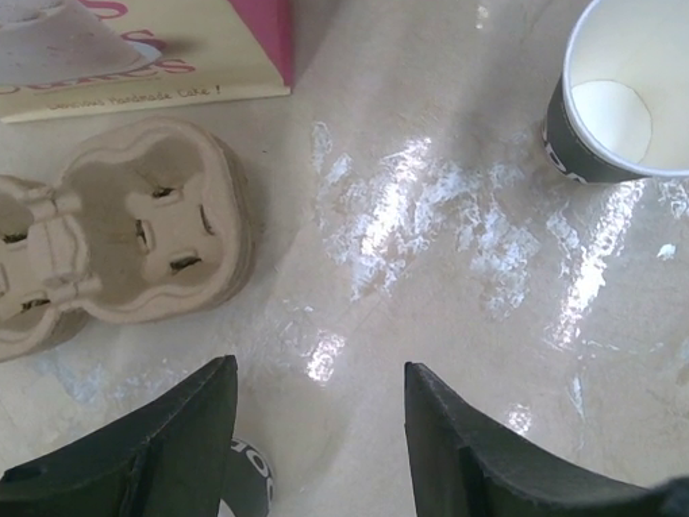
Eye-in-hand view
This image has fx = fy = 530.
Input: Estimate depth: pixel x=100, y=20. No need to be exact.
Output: approx. 0.23 m
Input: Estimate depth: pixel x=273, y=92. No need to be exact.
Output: approx. 0.34 m
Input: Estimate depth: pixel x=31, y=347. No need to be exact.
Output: approx. 0.29 m
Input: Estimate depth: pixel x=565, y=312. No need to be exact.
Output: approx. 0.32 m
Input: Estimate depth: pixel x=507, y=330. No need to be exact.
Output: approx. 0.32 m
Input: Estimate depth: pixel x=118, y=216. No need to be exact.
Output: approx. 0.32 m
